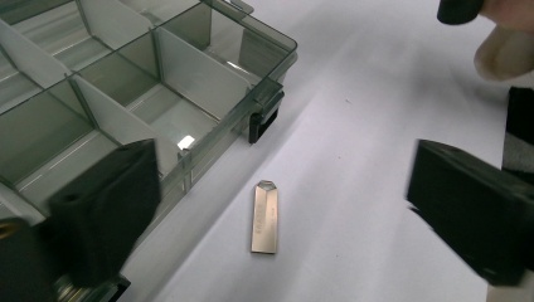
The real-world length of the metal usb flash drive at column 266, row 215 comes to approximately 3.7 centimeters.
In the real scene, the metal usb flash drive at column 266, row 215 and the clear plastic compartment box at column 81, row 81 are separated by 10.5 centimeters, point to point.
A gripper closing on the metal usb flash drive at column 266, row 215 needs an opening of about 1.2 centimeters.
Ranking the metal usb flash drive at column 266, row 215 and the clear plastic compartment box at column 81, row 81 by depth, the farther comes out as the metal usb flash drive.
